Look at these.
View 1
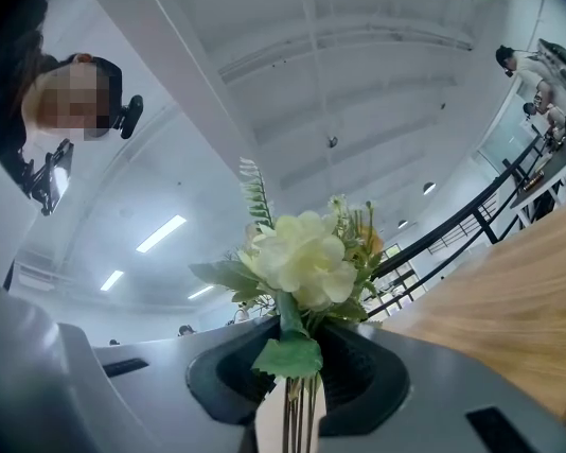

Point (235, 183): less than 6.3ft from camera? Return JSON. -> {"value": false}
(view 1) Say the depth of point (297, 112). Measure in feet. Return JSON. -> {"value_ft": 7.8}
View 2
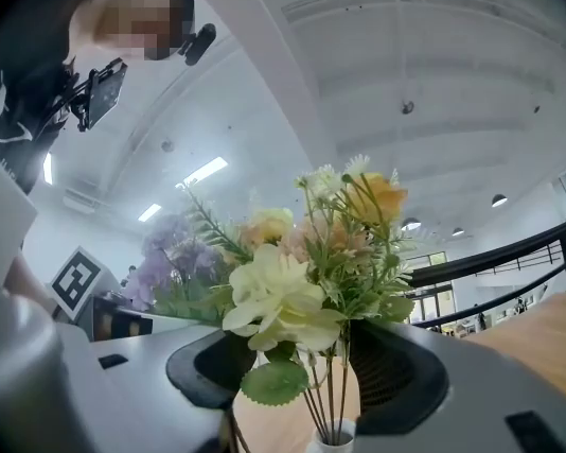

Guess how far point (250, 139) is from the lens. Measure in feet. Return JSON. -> {"value_ft": 9.2}
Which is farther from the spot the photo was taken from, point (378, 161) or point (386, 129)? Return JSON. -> {"value": "point (378, 161)"}
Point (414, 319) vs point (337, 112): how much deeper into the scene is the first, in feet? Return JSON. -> {"value_ft": 8.2}
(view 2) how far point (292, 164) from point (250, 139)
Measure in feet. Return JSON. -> {"value_ft": 3.5}
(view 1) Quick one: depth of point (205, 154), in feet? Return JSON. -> {"value_ft": 7.9}
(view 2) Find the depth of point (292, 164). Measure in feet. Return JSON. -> {"value_ft": 11.3}
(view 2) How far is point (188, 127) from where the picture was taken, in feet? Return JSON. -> {"value_ft": 7.6}
